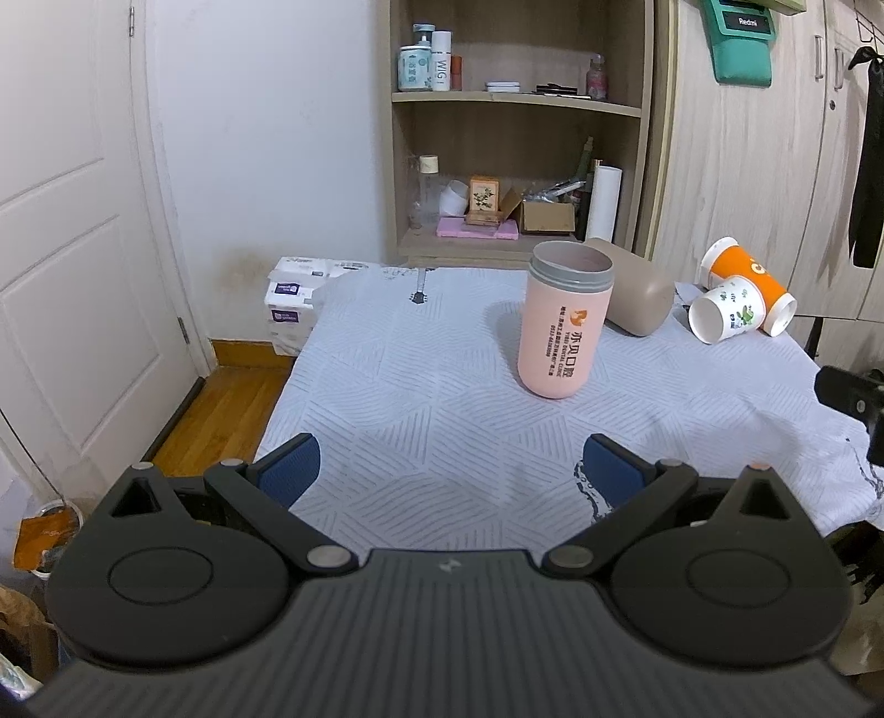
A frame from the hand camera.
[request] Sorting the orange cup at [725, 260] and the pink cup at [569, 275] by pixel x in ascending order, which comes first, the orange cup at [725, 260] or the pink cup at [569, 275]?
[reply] the pink cup
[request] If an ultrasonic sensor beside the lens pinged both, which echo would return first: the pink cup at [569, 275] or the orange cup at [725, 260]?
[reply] the pink cup
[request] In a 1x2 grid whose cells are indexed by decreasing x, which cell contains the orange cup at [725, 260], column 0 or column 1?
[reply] column 0
